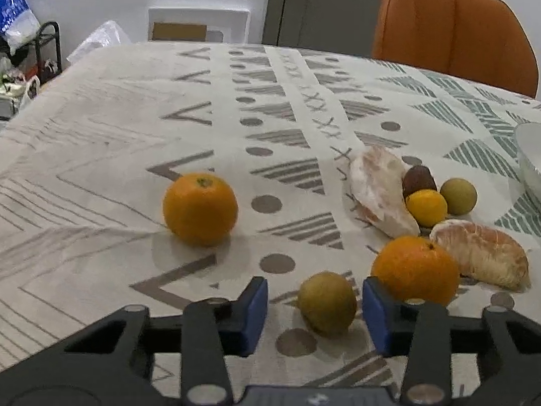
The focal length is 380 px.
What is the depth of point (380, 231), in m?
0.227
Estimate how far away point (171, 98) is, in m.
0.311
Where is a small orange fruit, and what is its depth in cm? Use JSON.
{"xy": [199, 204], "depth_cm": 17.7}
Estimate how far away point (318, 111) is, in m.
0.329
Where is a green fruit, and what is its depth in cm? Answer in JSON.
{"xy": [328, 304], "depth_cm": 15.7}
